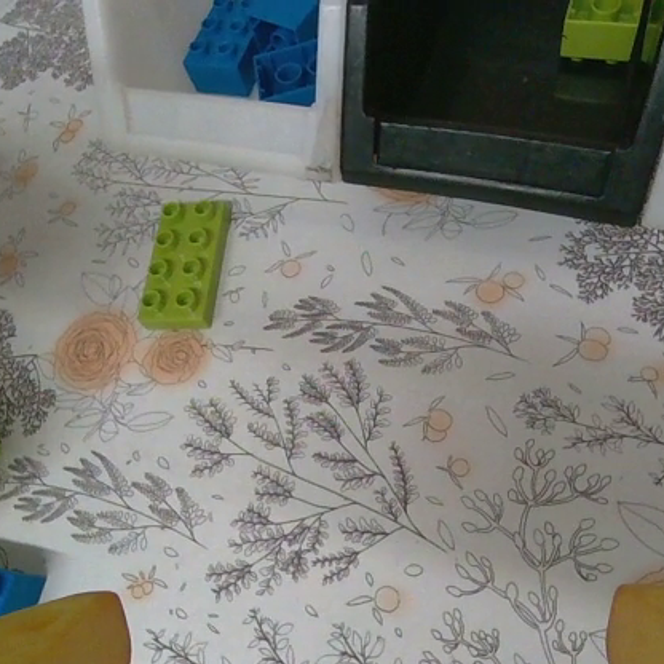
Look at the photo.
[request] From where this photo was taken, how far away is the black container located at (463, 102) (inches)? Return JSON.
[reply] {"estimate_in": 11.7}
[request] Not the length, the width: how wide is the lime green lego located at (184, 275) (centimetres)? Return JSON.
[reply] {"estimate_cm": 3.2}
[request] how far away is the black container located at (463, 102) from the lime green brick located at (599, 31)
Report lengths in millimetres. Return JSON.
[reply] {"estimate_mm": 66}
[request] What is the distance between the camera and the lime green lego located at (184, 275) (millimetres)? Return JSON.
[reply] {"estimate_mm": 275}
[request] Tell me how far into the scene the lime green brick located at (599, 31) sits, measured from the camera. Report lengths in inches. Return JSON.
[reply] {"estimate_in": 11.0}
